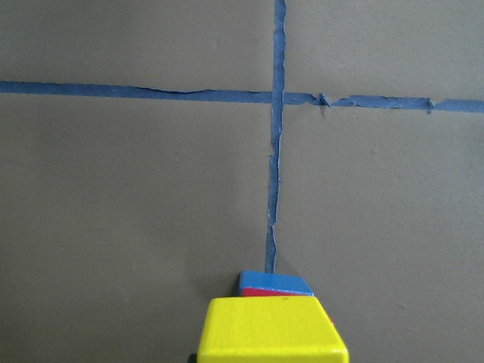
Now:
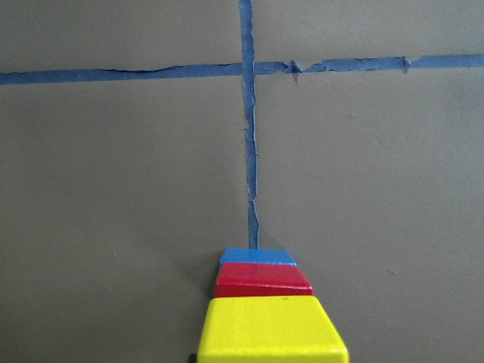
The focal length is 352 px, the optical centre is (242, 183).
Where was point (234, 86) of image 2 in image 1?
[262, 113]
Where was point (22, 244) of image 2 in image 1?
[44, 250]
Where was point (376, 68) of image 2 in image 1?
[401, 107]
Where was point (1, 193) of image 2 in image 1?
[28, 199]
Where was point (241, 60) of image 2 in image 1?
[271, 89]
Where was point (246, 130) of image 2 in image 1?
[270, 157]
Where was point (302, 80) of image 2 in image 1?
[328, 113]
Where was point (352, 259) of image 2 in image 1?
[365, 290]
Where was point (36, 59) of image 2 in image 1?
[73, 72]
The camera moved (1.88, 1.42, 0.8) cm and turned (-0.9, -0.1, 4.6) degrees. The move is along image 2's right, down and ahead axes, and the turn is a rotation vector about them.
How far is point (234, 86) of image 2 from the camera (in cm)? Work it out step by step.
Same point in image 1: (262, 113)
Lens distortion: small
Without the rotation = (262, 113) rotated by (0.9, 0.1, -4.6) degrees = (257, 106)
Parallax in x = 257 - 234 = 23 px
Pixels from centre = 257 - 242 = 15 px
Depth = (focal length · move right - pixels from centre · move ahead) / parallax = (352 · 1.88 - 15 · 0.8) / 23 = (661.76 - 12) / 23 = 649.76 / 23 = 28.3 cm
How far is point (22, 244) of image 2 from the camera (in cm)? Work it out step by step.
Same point in image 1: (44, 250)
Lens distortion: small
Without the rotation = (44, 250) rotated by (0.9, 0.1, -4.6) degrees = (51, 260)
Parallax in x = 51 - 22 = 29 px
Pixels from centre = 51 - 242 = -191 px
Depth = (focal length · move right - pixels from centre · move ahead) / parallax = (352 · 1.88 - (-191) · 0.8) / 29 = (661.76 - (-152.8)) / 29 = 814.56 / 29 = 28.1 cm
